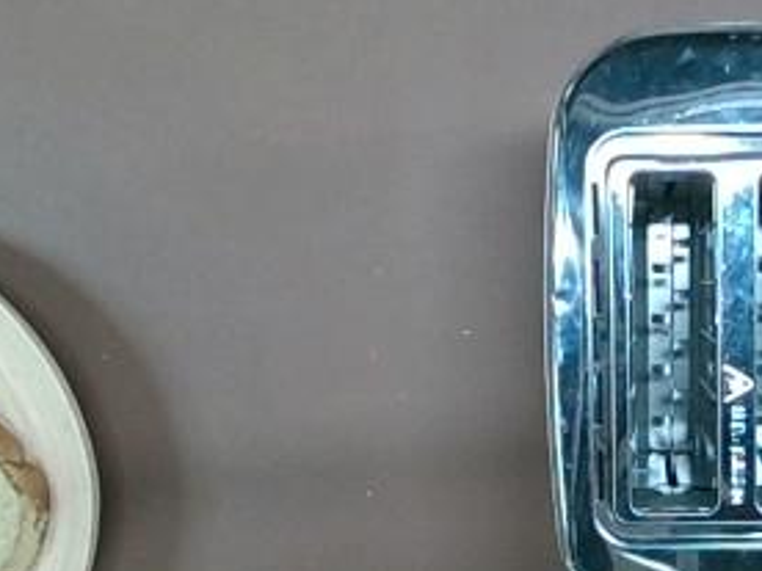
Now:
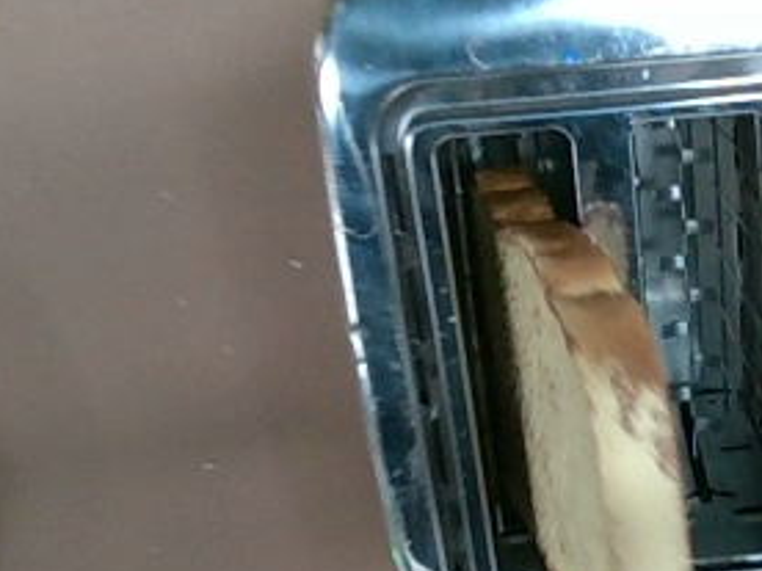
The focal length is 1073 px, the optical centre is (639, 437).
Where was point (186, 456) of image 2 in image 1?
[352, 482]
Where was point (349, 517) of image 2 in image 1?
[474, 547]
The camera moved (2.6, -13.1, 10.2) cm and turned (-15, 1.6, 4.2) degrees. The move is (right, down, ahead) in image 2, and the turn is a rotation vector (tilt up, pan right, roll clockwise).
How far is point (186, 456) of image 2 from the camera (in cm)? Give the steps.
In image 1: (352, 482)
Lens distortion: small
Without the rotation = (352, 482) rotated by (15, -1.6, -4.2) degrees = (307, 220)
Disparity in y = 220 - 456 = -236 px
Pixels from centre = 220 - 437 = -217 px
Depth = (focal length * move down - pixels from centre * move ahead) / disparity = (1073 * (-13.1) - (-217) * 10.2) / (-236) = (-14056.3 - (-2213.4)) / (-236) = -11842.9 / (-236) = 50.2 cm
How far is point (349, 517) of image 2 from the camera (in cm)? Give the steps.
In image 1: (474, 547)
Lens distortion: small
Without the rotation = (474, 547) rotated by (15, -1.6, -4.2) degrees = (440, 277)
Disparity in y = 277 - 517 = -240 px
Pixels from centre = 277 - 437 = -160 px
Depth = (focal length * move down - pixels from centre * move ahead) / disparity = (1073 * (-13.1) - (-160) * 10.2) / (-240) = (-14056.3 - (-1632)) / (-240) = -12424.3 / (-240) = 51.8 cm
